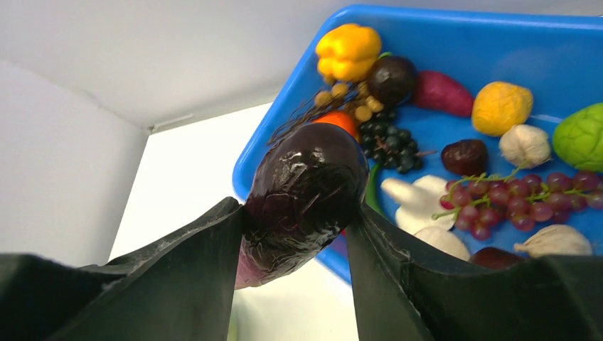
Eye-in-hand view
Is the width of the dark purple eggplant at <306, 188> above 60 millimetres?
No
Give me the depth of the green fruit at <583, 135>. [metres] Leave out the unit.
0.277
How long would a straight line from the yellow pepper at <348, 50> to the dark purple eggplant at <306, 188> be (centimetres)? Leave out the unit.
32.0
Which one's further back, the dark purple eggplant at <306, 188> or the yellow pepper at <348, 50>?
yellow pepper
